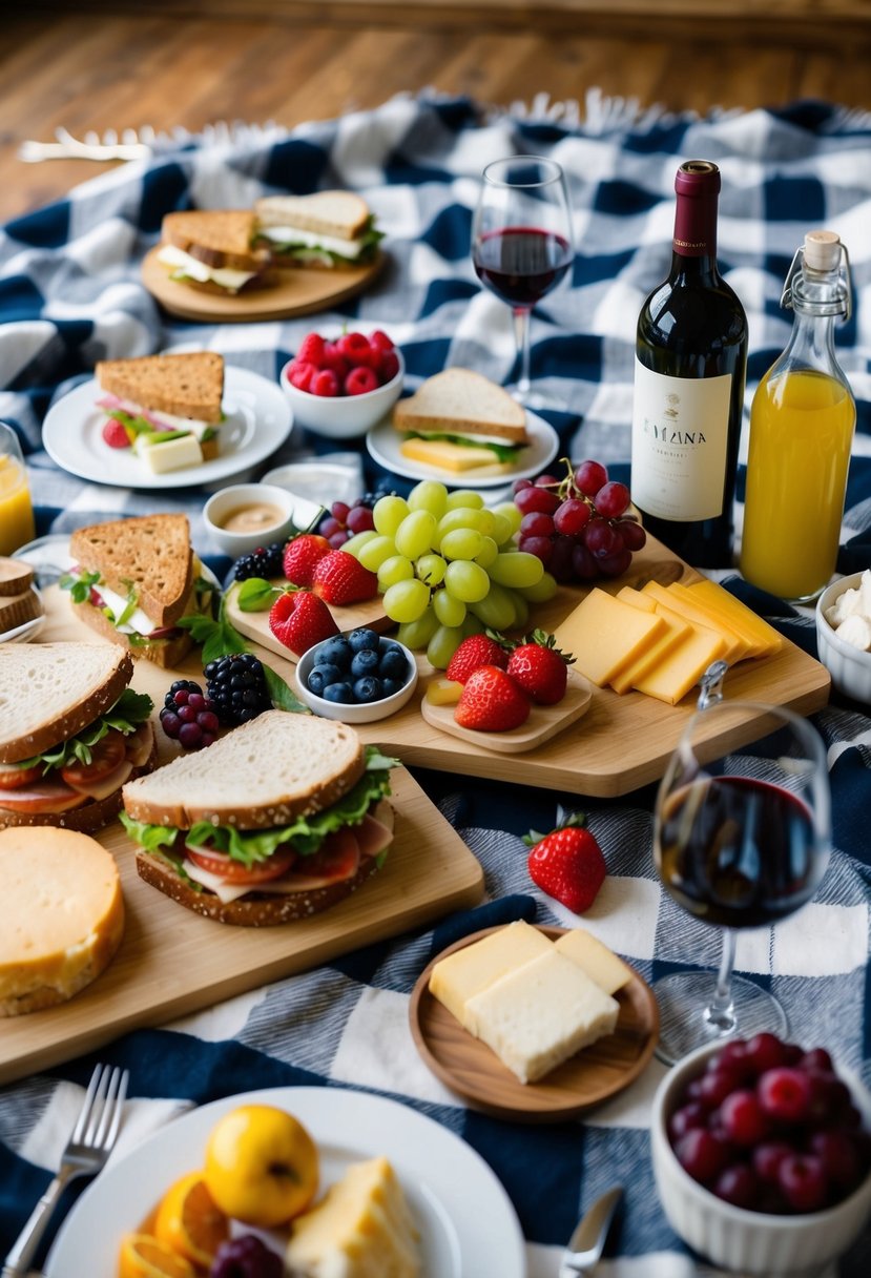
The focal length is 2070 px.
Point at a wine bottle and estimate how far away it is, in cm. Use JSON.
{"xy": [690, 386], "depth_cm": 134.6}
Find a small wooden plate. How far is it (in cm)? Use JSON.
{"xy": [557, 1085], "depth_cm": 110.0}
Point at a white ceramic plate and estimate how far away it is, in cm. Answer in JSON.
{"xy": [124, 466], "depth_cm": 164.2}
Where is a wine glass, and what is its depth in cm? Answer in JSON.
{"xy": [735, 856], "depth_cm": 102.0}
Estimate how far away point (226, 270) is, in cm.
185.8
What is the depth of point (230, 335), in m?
1.825
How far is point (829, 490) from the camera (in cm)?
137.5
